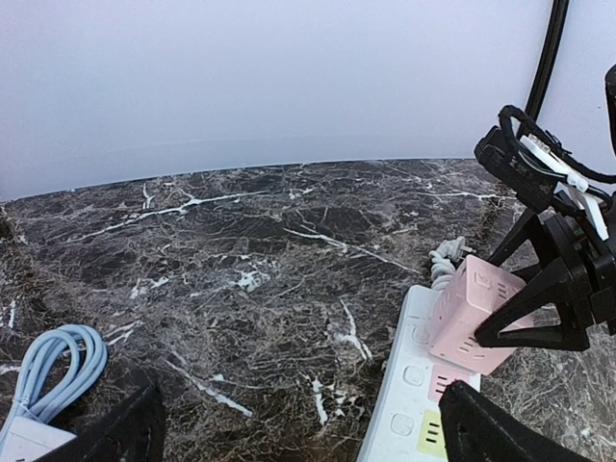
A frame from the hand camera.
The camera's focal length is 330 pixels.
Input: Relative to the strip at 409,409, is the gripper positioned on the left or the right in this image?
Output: left
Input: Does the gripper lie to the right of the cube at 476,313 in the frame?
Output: No
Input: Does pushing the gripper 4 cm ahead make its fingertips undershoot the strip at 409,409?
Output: Yes
